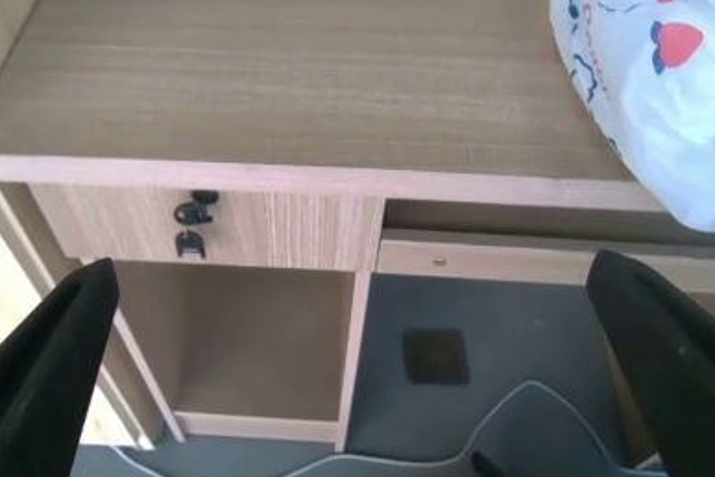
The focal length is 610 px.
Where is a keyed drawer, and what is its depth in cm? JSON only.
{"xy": [287, 232], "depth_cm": 51.6}
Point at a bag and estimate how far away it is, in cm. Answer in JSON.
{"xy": [702, 67], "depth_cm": 33.4}
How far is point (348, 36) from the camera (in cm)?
51.2
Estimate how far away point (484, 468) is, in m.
1.011
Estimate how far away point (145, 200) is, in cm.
48.9
